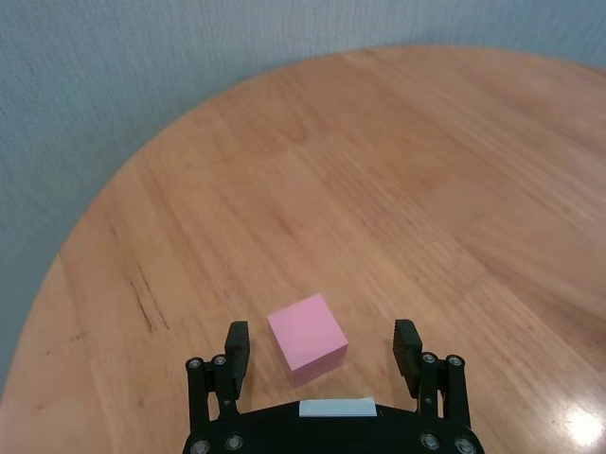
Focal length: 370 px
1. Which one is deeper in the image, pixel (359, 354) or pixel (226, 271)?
Pixel (226, 271)
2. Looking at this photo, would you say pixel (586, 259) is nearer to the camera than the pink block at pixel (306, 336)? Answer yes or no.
No
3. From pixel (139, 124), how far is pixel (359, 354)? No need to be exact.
~13 in
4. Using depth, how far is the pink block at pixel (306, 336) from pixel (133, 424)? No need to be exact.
~4 in
